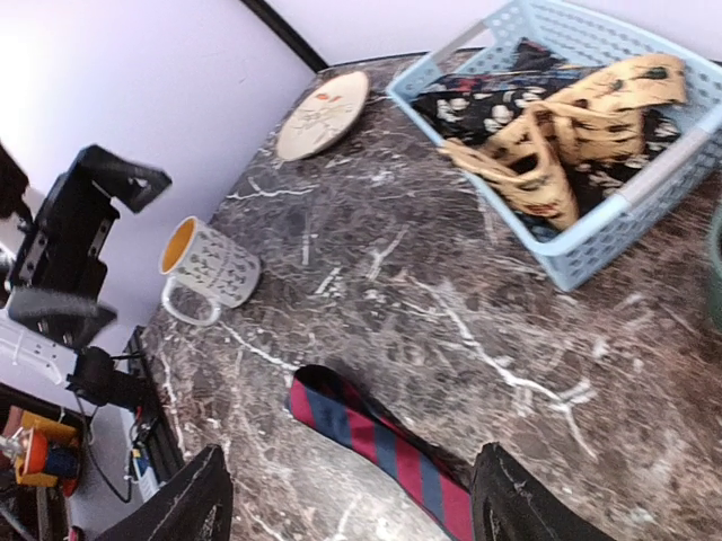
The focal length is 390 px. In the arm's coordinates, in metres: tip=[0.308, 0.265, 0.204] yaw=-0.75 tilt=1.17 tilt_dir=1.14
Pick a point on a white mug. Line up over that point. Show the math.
White mug: at (201, 259)
Spot straight below the gripper: (522, 477)
Offset right in the image: about -0.303 m
Offset up in the image: about 0.264 m
Image right, in the arm's axes = (cos(yaw), sin(yaw)) = (cos(-0.75), sin(-0.75)) = (0.732, -0.682)
Image up, in the arm's axes = (-sin(yaw), cos(yaw)) = (0.682, 0.732)
Move = offset right * image right + offset up * image up = -0.303 * (0.732, -0.682) + 0.264 * (0.682, 0.732) = (-0.042, 0.400) m
New position = tip + move = (0.308, 0.265) + (-0.042, 0.400) = (0.266, 0.665) m
Length of the move = sqrt((-0.042)^2 + 0.400^2) = 0.402 m
Already lined up (within 0.02 m)? 0.402 >= 0.02, so no
